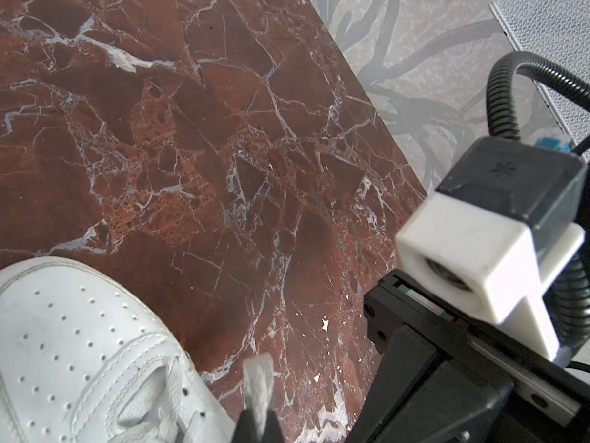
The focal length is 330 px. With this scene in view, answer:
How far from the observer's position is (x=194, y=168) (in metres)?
0.289

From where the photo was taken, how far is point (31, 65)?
0.725 feet

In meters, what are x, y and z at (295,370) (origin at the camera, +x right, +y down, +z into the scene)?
(-0.001, 0.122, 0.282)

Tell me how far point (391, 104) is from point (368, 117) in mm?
123

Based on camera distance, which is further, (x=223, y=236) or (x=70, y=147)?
(x=223, y=236)

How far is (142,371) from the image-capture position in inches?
5.28

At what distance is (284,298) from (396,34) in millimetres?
546

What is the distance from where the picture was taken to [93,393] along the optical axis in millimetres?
125

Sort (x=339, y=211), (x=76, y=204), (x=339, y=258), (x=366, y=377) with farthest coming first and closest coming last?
(x=339, y=211) > (x=339, y=258) > (x=366, y=377) > (x=76, y=204)

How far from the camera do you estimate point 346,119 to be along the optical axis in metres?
0.535

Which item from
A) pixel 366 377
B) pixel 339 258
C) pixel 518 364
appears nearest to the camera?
pixel 518 364

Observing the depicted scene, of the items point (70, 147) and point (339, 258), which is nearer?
point (70, 147)

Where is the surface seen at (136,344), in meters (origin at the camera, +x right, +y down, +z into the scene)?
(-0.073, 0.053, 0.141)

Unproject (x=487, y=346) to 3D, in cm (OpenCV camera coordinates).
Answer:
(8.5, 5.3, 15.5)

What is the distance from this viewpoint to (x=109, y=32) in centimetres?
28.0

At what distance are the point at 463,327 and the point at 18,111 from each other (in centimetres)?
28.9

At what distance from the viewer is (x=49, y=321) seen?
129 millimetres

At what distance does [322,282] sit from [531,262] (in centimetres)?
25.5

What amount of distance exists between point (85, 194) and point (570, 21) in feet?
2.171

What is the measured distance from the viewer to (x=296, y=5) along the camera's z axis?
1.863 feet

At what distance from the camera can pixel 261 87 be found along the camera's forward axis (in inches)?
16.08

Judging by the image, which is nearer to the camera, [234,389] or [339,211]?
[234,389]

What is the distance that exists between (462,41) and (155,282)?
0.626 m
